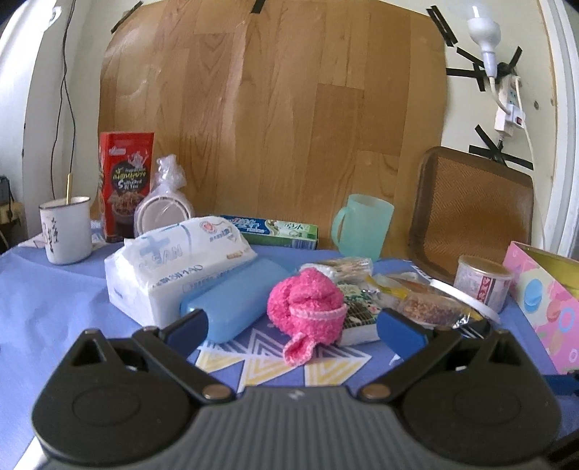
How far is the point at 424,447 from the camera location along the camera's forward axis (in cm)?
3.8

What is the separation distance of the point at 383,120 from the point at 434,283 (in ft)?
1.134

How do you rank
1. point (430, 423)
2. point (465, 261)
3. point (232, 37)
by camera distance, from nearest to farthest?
point (430, 423), point (465, 261), point (232, 37)

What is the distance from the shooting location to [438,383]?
2.24 inches

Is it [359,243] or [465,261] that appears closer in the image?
[465,261]

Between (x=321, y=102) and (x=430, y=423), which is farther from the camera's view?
(x=321, y=102)

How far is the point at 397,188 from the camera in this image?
50.2 centimetres

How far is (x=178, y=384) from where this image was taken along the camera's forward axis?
6.2cm

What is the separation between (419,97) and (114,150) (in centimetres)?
56.0

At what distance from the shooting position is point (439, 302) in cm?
22.9

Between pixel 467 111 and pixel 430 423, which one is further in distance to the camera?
pixel 467 111

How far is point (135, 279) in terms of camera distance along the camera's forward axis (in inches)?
7.38

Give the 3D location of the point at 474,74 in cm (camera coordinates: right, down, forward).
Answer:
(39.8, -38.8, 40.3)

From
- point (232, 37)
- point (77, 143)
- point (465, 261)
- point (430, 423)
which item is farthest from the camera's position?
point (77, 143)

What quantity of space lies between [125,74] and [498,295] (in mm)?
784

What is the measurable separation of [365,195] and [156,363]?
0.497 metres

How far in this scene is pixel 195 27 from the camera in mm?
383

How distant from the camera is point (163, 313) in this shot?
0.195 meters

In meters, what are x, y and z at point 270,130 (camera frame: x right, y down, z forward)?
(-0.049, -0.223, 0.473)

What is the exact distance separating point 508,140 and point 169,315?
2.367ft

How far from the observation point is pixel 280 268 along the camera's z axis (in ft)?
0.995

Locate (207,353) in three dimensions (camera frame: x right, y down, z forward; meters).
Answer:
(-0.069, 0.081, 0.190)

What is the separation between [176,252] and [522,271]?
458 millimetres
